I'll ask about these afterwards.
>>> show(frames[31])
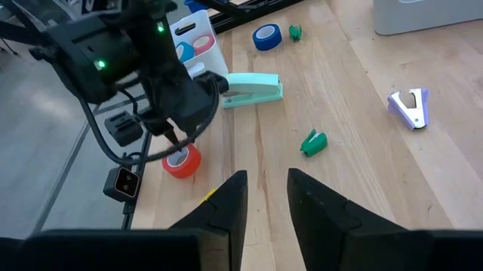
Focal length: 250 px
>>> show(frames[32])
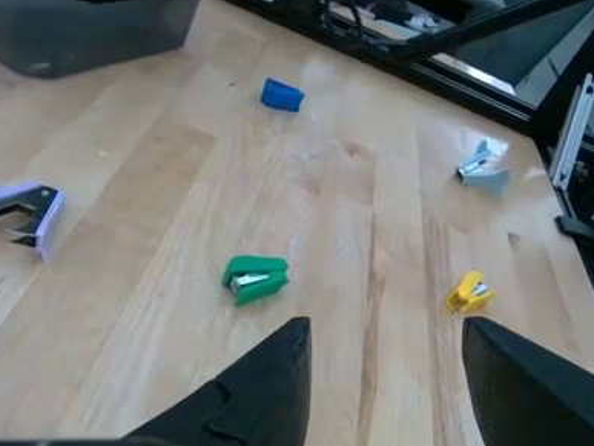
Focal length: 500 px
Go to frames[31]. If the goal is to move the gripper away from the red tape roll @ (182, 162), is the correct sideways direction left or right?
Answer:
Right
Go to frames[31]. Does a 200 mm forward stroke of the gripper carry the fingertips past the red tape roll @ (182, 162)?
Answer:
No
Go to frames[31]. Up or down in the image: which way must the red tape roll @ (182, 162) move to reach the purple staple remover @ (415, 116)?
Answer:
Up
